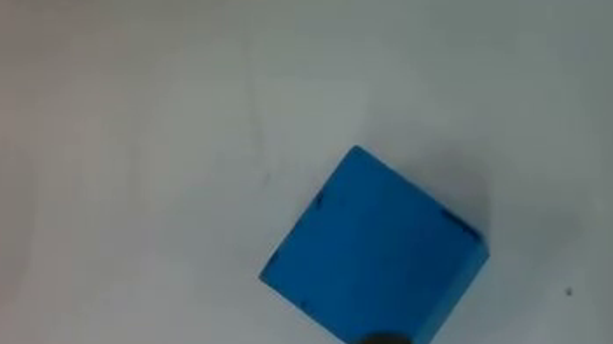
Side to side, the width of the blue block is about 5.5 centimetres.
